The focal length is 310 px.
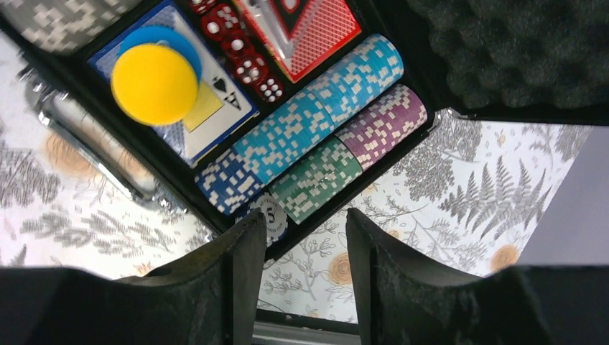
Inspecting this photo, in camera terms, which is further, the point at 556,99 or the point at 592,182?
the point at 592,182

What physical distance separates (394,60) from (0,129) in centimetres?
28.1

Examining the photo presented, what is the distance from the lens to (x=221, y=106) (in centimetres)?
22.0

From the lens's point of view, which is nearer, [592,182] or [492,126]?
[492,126]

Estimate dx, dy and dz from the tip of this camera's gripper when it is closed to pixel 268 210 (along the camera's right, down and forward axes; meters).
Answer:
(-0.030, 0.009, 0.102)

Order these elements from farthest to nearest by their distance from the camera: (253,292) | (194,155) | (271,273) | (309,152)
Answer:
(271,273) > (309,152) > (194,155) > (253,292)

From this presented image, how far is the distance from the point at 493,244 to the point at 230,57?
0.363 metres

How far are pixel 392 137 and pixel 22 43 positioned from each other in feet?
0.790

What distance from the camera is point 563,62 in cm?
17.1

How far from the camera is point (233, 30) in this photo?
0.691 feet

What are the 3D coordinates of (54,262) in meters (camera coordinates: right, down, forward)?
(-0.206, 0.070, 0.249)

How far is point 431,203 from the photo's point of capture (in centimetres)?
33.3

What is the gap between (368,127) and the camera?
239 millimetres

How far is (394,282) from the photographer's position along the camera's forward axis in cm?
6.6

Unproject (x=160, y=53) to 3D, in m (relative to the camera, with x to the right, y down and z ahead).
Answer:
(-0.091, -0.076, 0.192)

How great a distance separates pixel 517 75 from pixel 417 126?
75mm

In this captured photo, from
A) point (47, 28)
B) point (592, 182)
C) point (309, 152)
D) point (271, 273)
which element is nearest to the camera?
point (47, 28)

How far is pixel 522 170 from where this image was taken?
1.161 ft

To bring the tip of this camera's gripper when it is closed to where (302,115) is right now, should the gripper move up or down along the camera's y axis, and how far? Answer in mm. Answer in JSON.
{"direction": "up", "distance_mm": 61}

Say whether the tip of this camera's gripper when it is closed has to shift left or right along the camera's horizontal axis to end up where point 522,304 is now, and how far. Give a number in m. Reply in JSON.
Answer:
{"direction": "right", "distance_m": 0.023}

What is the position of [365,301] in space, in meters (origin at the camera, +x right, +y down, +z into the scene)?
(0.018, 0.039, 0.097)

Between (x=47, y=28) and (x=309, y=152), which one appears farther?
(x=309, y=152)

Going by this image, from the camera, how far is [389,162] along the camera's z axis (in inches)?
10.35

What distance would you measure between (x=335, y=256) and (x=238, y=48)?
0.707 ft

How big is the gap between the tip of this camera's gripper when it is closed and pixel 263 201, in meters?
0.107

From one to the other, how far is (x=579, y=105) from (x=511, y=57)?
4.7 centimetres

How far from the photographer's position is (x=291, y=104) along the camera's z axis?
0.225 m
